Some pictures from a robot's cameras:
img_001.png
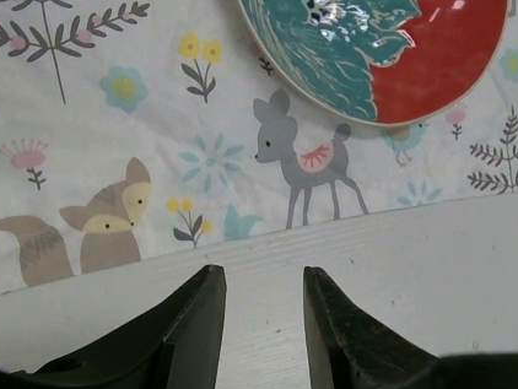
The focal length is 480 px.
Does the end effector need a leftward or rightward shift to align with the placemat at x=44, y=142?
Left.
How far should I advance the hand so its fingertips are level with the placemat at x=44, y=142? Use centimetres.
12.5 cm.
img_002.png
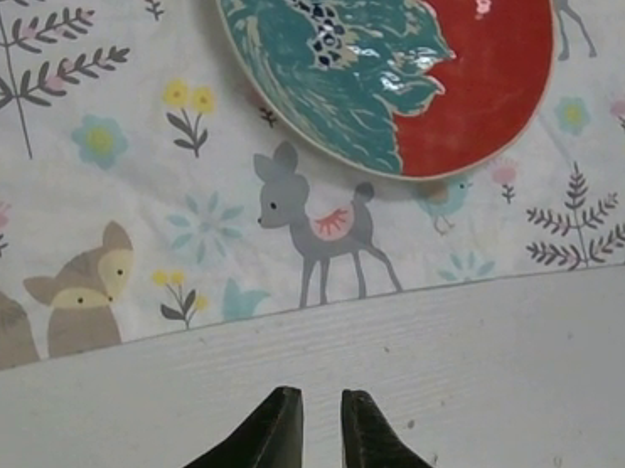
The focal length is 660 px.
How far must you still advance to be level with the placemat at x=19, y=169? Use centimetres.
18.4 cm.
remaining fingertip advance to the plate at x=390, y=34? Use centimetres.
30.0 cm.
